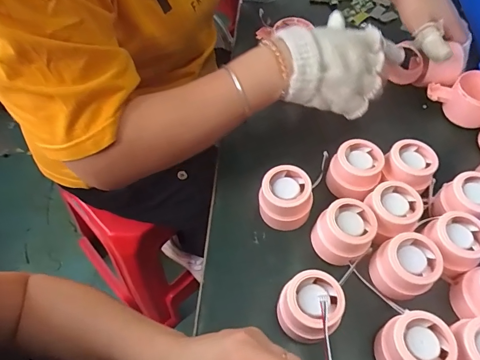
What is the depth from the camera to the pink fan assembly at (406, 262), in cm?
35.4
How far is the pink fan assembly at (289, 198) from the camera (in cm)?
39.0
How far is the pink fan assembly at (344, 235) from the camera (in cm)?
37.1
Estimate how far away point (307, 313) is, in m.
0.304
